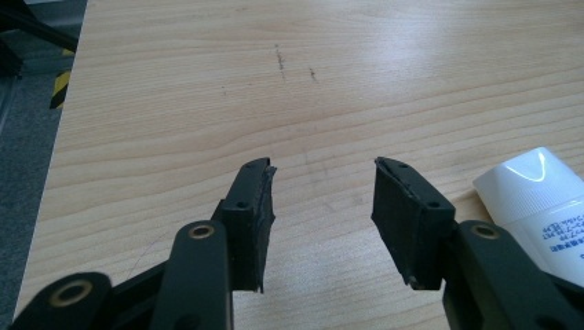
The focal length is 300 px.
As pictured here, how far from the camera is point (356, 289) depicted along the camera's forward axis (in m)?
0.139

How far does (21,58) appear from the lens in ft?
4.072

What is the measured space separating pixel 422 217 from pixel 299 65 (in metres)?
0.173

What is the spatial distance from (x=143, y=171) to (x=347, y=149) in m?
0.121

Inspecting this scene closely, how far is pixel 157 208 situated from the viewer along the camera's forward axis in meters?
0.161

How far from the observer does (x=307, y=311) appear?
0.439 ft

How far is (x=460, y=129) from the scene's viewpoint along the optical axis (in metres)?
0.189

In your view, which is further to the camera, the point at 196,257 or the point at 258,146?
the point at 258,146

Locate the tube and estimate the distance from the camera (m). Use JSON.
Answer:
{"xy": [544, 200], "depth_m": 0.124}

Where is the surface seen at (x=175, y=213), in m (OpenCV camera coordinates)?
(-0.062, 0.026, 0.159)

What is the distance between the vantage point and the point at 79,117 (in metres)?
0.195

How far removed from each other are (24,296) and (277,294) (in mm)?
117

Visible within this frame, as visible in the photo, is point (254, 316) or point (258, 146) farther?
point (258, 146)

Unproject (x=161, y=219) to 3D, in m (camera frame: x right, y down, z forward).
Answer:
(-0.069, 0.029, 0.157)

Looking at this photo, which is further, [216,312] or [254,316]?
[254,316]

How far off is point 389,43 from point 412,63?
2.8 cm

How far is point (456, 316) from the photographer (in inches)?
2.66

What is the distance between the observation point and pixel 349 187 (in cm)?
16.7
